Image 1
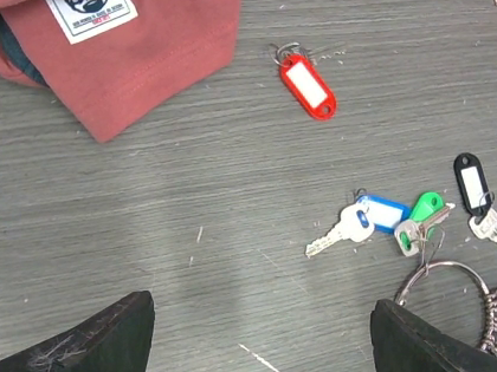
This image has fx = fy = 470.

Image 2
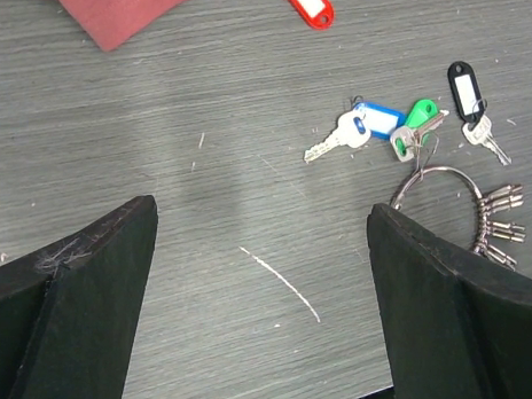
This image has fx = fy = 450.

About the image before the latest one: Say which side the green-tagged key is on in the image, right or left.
right
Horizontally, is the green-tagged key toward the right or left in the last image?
right
